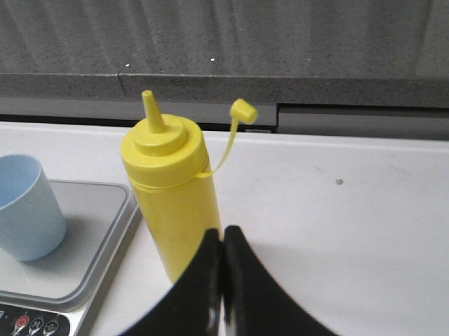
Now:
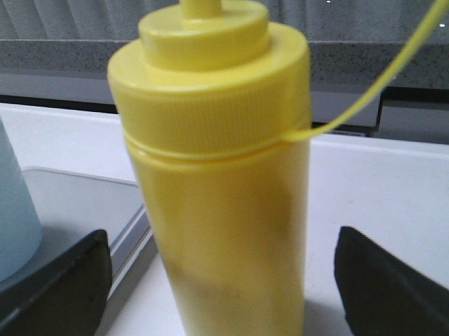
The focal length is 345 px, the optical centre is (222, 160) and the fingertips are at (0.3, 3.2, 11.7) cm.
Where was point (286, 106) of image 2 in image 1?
[195, 164]
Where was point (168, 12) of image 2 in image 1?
[142, 126]
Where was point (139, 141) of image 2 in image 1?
[135, 181]
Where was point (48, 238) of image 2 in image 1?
[70, 225]
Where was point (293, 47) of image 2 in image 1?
[196, 140]
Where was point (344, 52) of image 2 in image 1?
[247, 83]
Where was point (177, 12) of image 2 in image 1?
[147, 127]
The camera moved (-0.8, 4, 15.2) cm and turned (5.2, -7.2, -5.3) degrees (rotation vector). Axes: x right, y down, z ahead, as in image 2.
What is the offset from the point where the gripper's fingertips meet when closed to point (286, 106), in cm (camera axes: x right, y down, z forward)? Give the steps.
Same point in image 1: (195, 164)
Lens distortion: small
Corrected for the turn = (195, 164) rotated by (-5.2, 7.2, 5.3) degrees = (237, 195)
Disparity in y = 195 − 106 = 89 px
Pixels from centre = 195 − 160 = 35 px
Depth = (focal length × move down − pixels from centre × move ahead) / disparity = (345 × 4 − 35 × 15.2) / 89 = (1380 − 532) / 89 = 848 / 89 = 9.5 cm
Right of the camera = (x − centre x) × depth / focal length = (286 − 222) × 9.5 / 345 = 1.8 cm
Down from the camera = (y − centre y) × depth / focal length = (106 − 160) × 9.5 / 345 = -1.5 cm
From the fingertips = (right, down, depth) − fingertips = (1.8, -1.5, 9.5) − (0.3, 3.2, 11.7) = (1.5, -4.7, -2.2) cm
If I closed now, would that point be between the fingertips? no
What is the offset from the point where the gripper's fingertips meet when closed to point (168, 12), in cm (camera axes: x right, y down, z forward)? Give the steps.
Same point in image 1: (142, 126)
Lens distortion: small
Corrected for the turn = (142, 126) rotated by (-5.2, 7.2, 5.3) degrees = (189, 153)
Disparity in y = 153 − 12 = 141 px
Pixels from centre = 153 − 160 = -7 px
Depth = (focal length × move down − pixels from centre × move ahead) / disparity = (345 × 4 − (-7) × 15.2) / 141 = (1380 − (-106.4)) / 141 = 1486.4 / 141 = 10.5 cm
Right of the camera = (x − centre x) × depth / focal length = (168 − 222) × 10.5 / 345 = -1.6 cm
Down from the camera = (y − centre y) × depth / focal length = (12 − 160) × 10.5 / 345 = -4.5 cm
From the fingertips = (right, down, depth) − fingertips = (-1.6, -4.5, 10.5) − (0.3, 3.2, 11.7) = (-1.9, -7.7, -1.2) cm
If I closed now, would that point be between the fingertips? no
